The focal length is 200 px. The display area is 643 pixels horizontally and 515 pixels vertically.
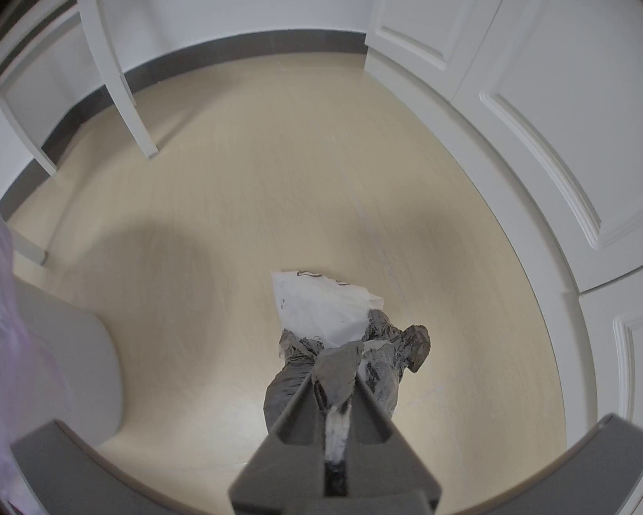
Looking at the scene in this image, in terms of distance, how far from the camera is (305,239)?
24.9cm

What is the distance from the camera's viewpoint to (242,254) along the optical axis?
23.5 centimetres

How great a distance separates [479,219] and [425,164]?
140 mm

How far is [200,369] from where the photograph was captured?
18.1cm

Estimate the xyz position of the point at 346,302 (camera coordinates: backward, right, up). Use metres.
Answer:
(-0.132, 0.017, -0.030)

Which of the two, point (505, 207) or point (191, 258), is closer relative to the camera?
point (191, 258)

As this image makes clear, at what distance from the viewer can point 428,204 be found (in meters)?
0.290

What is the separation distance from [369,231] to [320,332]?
0.561 feet

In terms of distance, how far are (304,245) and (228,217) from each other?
112 millimetres

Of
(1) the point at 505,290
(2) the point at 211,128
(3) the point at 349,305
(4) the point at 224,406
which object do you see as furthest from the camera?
(2) the point at 211,128

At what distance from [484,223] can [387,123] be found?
0.285 m

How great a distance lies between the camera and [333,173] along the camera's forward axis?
29.7cm

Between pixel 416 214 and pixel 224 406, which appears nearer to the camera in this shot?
pixel 224 406

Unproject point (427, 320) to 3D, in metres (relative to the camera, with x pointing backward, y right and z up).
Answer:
(-0.219, 0.128, -0.076)

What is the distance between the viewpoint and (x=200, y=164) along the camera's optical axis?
290 mm

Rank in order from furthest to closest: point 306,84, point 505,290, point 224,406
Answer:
point 306,84 > point 505,290 > point 224,406

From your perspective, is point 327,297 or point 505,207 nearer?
point 327,297

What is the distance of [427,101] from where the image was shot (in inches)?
13.75

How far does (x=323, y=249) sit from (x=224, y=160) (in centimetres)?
22.5

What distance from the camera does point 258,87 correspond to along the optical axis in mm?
410

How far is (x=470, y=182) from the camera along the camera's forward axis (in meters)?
0.326

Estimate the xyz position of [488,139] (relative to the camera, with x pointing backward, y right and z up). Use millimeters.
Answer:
(-245, 279, 202)

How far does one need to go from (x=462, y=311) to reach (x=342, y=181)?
25.0cm
